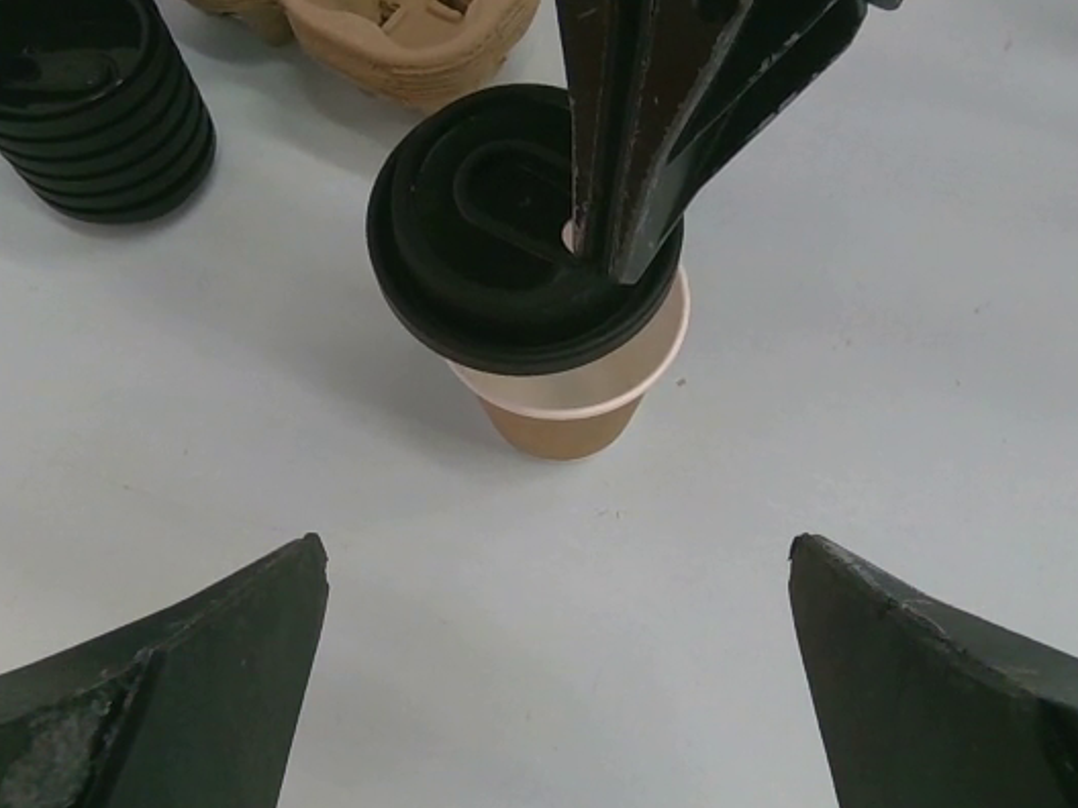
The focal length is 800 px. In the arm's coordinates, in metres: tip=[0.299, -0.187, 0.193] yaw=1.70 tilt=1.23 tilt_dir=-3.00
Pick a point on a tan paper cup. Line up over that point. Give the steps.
Tan paper cup: at (560, 415)
Spot straight below the gripper: (574, 667)
Error right in the picture: about -0.003 m
Error up in the picture: about 0.073 m
Picture right, in the arm's axes = (cos(yaw), sin(yaw)) = (cos(1.70), sin(1.70)) = (-0.129, 0.992)
Picture up, in the arm's axes = (-sin(yaw), cos(yaw)) = (-0.992, -0.129)
Move = error right * picture right + error up * picture up = -0.003 * (-0.129, 0.992) + 0.073 * (-0.992, -0.129) = (-0.072, -0.012) m
New position = tip + move = (0.299, -0.187) + (-0.072, -0.012) = (0.227, -0.199) m
Length of the move = sqrt((-0.072)^2 + (-0.012)^2) = 0.073 m
Lined up already (within 0.02 m)? 0.073 >= 0.02, so no
